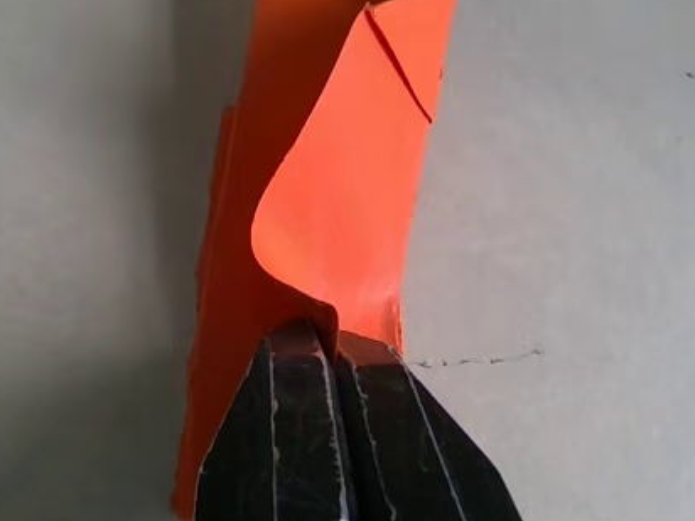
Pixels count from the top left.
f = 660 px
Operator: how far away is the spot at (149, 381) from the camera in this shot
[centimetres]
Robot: The spot at (149, 381) sits about 9.3 cm away.
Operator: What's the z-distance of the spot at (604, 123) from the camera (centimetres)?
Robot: 18.7 cm.
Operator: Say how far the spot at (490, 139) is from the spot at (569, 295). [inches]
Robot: Straight line: 1.6 in.
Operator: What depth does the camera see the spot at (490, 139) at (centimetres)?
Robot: It's 16.1 cm away.
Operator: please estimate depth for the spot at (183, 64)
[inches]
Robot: Roughly 4.9 in from the viewpoint.
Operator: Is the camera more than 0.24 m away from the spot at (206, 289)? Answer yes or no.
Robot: no
